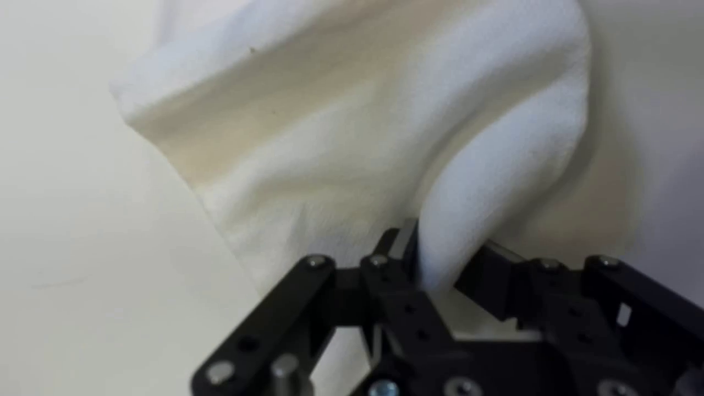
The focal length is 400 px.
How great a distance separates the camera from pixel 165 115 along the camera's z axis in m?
0.15

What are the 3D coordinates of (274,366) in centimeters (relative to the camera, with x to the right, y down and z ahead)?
(-1.8, 3.7, 8.9)

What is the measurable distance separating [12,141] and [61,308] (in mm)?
81

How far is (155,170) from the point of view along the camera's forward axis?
17.3cm

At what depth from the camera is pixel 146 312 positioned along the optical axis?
19.3 cm

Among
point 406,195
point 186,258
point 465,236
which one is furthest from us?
point 186,258

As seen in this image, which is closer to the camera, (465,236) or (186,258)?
(465,236)

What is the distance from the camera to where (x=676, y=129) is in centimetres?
15.0

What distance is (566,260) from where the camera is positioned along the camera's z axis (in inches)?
6.55

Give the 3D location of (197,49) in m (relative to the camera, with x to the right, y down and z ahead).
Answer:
(-0.055, -0.052, 0.141)

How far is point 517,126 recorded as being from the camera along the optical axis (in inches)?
5.37

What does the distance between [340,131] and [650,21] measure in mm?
115

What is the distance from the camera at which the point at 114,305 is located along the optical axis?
19.4 centimetres

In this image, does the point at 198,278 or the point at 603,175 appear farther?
the point at 198,278

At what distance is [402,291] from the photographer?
0.342 feet

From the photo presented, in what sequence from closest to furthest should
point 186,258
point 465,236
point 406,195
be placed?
point 465,236 < point 406,195 < point 186,258

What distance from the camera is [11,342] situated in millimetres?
206

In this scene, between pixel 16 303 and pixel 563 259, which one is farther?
pixel 16 303

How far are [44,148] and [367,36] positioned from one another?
14.6cm

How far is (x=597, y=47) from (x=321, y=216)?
118 millimetres

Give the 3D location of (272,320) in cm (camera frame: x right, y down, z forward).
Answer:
(-2.0, 3.0, 10.0)

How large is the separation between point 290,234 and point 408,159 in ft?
0.18

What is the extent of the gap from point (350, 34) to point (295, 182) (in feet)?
0.19
